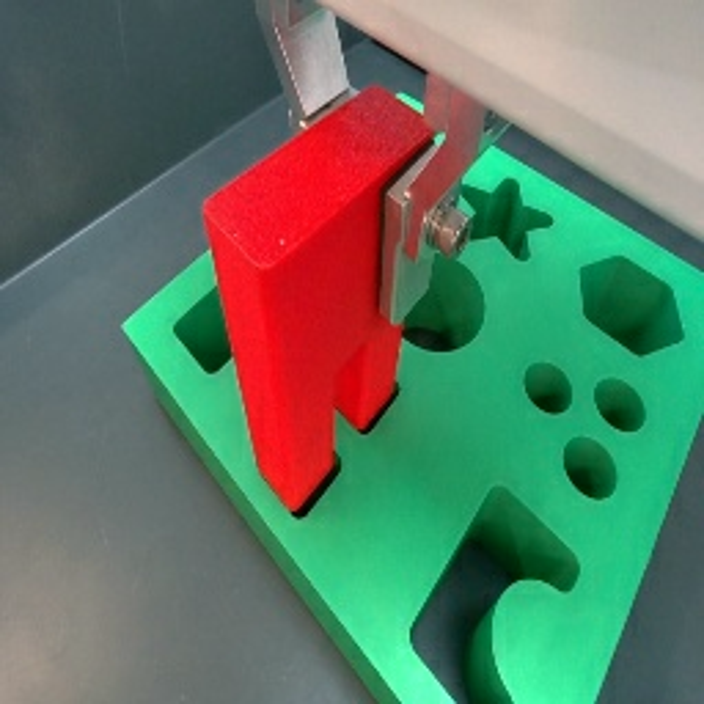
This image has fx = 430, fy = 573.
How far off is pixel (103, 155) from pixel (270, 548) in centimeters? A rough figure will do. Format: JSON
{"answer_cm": 26}
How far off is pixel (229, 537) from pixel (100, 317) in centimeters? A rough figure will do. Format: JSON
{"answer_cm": 15}
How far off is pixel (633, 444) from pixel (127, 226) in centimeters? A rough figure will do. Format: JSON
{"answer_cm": 34}
